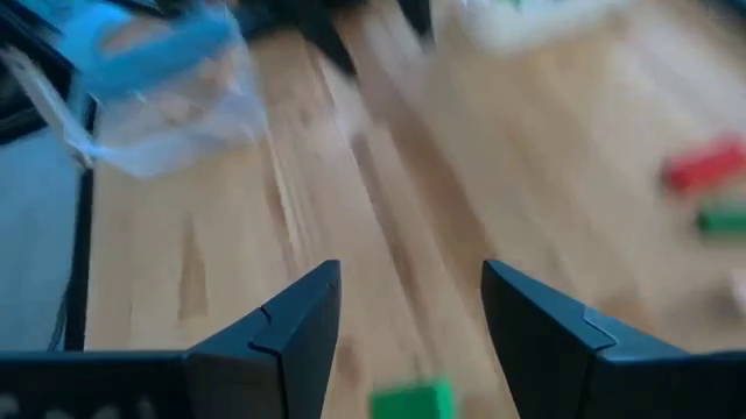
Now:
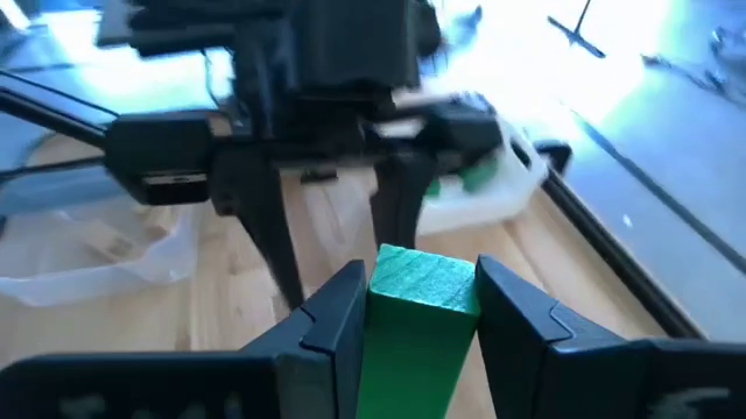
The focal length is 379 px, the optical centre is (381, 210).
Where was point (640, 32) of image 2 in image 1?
out of view
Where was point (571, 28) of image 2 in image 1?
out of view
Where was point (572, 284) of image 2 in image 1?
[706, 72]
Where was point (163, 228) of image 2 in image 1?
[230, 89]
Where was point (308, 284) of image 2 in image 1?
[383, 121]
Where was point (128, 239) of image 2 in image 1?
[202, 106]
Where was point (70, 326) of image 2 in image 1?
[174, 190]
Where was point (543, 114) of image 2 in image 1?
out of view
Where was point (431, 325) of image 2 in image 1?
moved
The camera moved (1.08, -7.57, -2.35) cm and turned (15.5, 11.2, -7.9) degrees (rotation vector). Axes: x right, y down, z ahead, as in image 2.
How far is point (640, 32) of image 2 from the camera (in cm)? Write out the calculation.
In image 1: out of view, so can't triangulate
Depth ≈ 300.0 cm
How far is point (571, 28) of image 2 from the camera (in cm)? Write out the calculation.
In image 1: out of view, so can't triangulate
Depth ≈ 299.4 cm
